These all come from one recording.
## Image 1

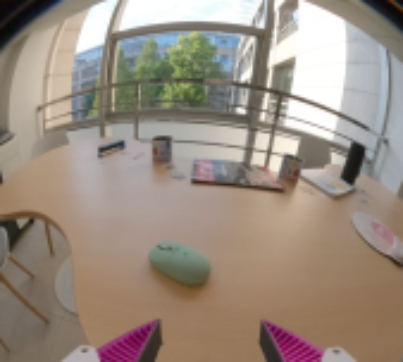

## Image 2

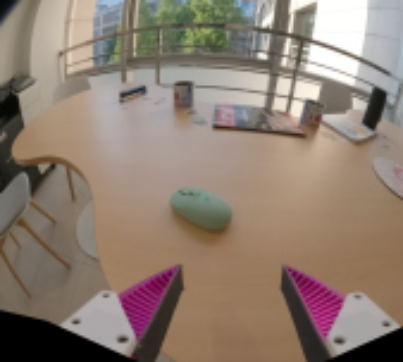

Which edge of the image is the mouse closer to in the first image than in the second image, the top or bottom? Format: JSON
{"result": "bottom"}
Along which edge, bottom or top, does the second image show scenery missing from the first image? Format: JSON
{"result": "bottom"}
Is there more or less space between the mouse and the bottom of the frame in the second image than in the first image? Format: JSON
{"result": "more"}
